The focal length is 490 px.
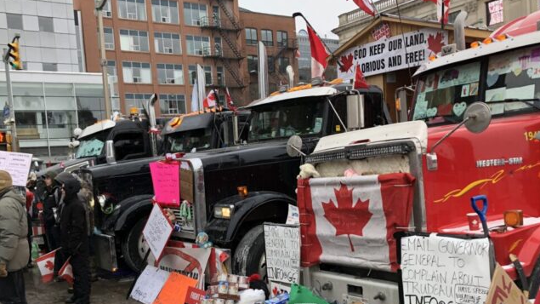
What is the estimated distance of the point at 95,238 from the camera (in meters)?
7.53

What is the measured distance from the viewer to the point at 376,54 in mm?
8655

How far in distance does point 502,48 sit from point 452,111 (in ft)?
2.33

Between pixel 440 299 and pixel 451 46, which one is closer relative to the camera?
pixel 440 299

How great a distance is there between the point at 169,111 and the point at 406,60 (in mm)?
42981

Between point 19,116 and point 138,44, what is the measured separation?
17200 millimetres

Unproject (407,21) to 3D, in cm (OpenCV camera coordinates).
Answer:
(224, -212, 799)

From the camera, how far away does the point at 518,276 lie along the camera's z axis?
3.45 metres

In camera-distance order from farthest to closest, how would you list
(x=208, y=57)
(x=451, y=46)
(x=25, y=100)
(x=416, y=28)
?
(x=208, y=57)
(x=25, y=100)
(x=416, y=28)
(x=451, y=46)

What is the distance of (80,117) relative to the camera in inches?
1412

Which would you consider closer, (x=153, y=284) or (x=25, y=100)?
(x=153, y=284)

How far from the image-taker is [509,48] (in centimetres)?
442

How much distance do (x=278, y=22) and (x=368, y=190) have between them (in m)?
58.5

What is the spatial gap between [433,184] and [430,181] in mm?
35

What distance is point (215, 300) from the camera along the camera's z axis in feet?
15.7

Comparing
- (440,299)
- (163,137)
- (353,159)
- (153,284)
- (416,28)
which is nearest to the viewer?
(440,299)

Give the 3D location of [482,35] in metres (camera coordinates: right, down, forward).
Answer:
(3.27, -1.80, 7.58)

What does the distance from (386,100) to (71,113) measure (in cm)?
3195

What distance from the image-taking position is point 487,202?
3905 millimetres

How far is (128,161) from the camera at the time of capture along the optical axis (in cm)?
845

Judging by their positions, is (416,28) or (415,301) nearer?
(415,301)

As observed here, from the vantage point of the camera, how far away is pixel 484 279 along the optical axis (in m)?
3.15

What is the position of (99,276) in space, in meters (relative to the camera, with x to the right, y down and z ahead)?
(-2.90, 2.11, 8.32)
